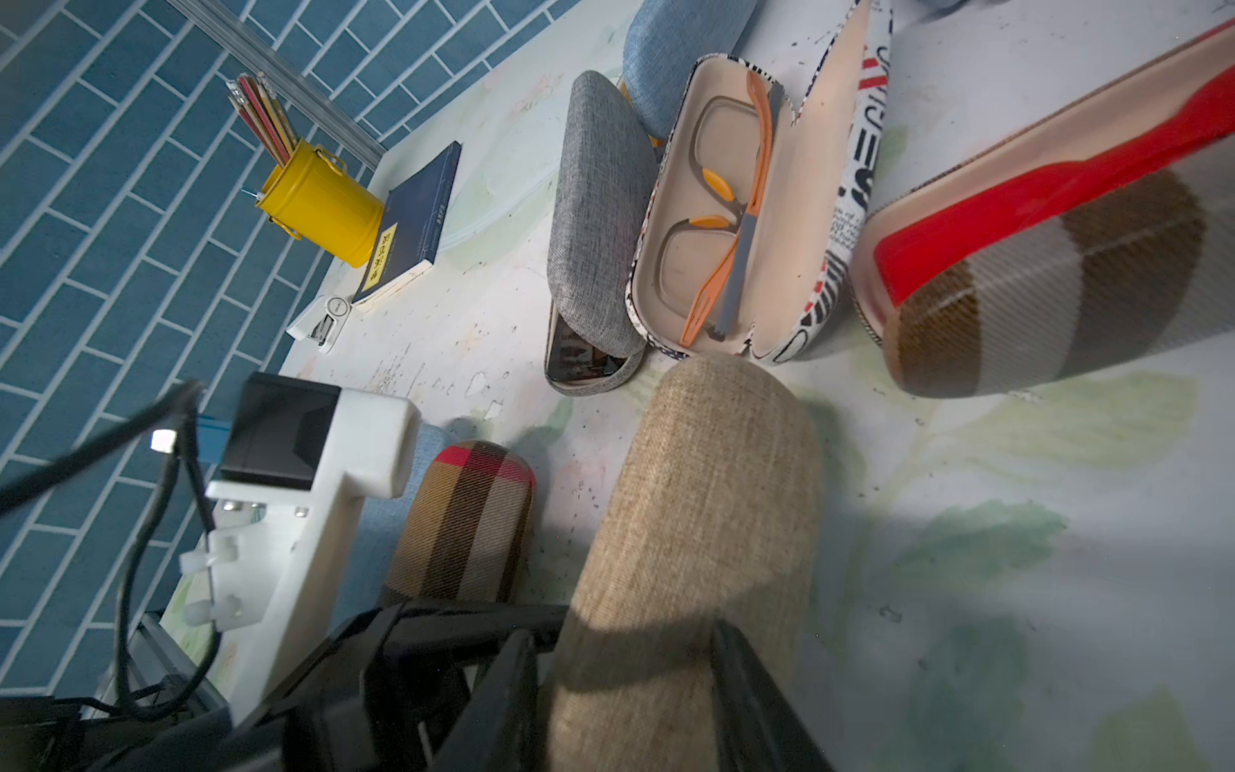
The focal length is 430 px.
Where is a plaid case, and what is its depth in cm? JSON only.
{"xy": [457, 553], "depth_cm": 20.4}
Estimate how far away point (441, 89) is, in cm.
68.4
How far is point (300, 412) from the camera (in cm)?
13.5
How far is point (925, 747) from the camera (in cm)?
12.2
